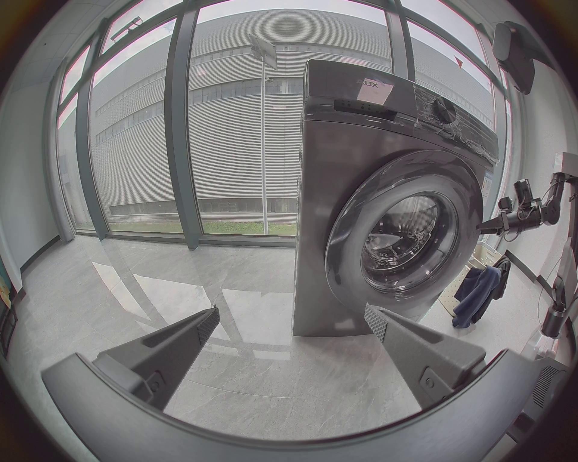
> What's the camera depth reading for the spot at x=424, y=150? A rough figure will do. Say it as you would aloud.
Twenty-three centimetres
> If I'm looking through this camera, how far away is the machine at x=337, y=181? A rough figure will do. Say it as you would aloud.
Twenty-eight centimetres
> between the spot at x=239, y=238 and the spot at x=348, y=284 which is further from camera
The spot at x=239, y=238
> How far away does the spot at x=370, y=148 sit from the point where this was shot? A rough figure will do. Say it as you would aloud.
Twenty-five centimetres
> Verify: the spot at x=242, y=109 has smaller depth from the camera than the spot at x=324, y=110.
No
